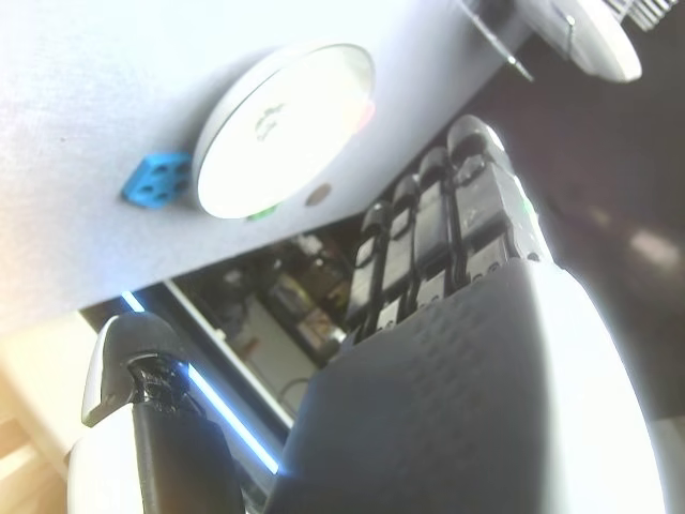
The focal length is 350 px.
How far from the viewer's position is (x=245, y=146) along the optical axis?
0.28 meters

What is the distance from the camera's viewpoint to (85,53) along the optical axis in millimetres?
150

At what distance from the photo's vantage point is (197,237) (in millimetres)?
364

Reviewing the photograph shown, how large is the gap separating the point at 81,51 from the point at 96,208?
4.39 inches

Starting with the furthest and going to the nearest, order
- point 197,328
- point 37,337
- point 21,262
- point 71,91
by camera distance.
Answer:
point 197,328, point 37,337, point 21,262, point 71,91

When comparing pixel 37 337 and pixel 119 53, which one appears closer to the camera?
pixel 119 53

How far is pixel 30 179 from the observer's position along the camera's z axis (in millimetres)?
179

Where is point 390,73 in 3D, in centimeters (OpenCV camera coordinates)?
(2.6, -21.6, 37.9)

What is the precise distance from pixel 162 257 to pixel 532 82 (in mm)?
706

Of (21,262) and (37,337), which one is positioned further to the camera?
(37,337)

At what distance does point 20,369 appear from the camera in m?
0.45

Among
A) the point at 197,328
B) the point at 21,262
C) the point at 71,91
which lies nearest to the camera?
the point at 71,91

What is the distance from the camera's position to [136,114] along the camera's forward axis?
0.640ft

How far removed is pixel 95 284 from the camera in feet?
0.98

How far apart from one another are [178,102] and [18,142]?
82 mm

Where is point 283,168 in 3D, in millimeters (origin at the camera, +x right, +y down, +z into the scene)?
(-83, -104, 350)

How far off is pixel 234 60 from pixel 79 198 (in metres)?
0.13

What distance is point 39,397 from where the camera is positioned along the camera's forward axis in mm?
452

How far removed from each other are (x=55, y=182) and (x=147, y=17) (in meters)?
0.10

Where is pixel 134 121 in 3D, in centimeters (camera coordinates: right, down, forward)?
(-13.1, -8.6, 19.7)

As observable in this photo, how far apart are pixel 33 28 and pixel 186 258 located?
277 millimetres

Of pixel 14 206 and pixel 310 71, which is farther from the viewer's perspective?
pixel 310 71

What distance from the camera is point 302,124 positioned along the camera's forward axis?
31.5 cm
